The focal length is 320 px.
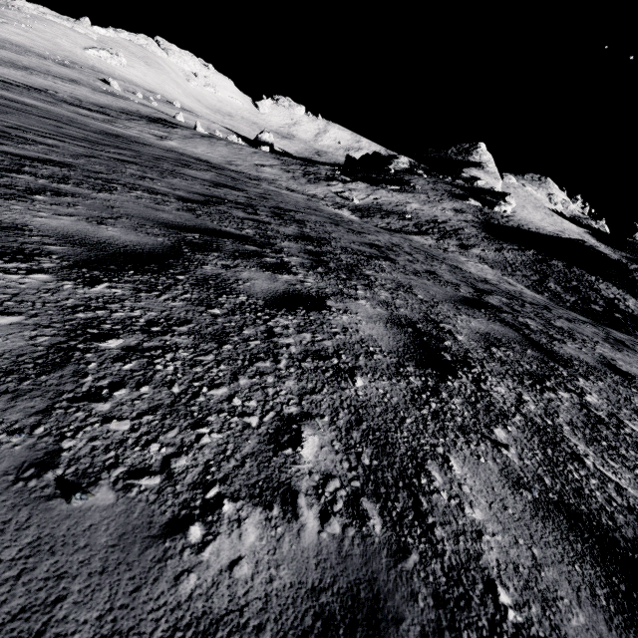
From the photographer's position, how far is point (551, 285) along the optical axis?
1841 cm

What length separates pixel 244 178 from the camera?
17.1 m

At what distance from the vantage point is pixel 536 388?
2354mm

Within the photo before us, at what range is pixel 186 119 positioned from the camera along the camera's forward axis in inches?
2635

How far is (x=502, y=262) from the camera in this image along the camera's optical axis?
21016 millimetres

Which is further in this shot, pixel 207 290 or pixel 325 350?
pixel 207 290

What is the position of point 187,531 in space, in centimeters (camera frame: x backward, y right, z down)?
(-71, -29, 47)

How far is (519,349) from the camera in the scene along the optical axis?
10.8 ft

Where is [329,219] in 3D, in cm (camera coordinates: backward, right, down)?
(-1160, 38, -361)

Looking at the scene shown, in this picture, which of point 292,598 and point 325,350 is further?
point 325,350

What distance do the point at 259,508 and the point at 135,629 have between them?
32 cm

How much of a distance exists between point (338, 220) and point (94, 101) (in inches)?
1548

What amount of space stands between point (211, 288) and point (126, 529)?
161 cm

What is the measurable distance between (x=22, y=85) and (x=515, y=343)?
3872 cm

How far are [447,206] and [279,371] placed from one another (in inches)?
1639

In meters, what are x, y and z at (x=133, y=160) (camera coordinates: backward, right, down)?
(-8.80, -5.13, -4.36)

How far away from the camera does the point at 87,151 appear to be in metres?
7.52

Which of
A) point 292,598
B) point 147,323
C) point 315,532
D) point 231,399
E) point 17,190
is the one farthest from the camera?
point 17,190

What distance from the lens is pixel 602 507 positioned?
127 cm

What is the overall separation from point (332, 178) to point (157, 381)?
113 feet

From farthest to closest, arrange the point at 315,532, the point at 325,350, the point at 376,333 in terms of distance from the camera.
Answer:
the point at 376,333, the point at 325,350, the point at 315,532

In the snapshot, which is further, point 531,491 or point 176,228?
point 176,228

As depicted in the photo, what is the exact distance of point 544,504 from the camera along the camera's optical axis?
3.85 feet
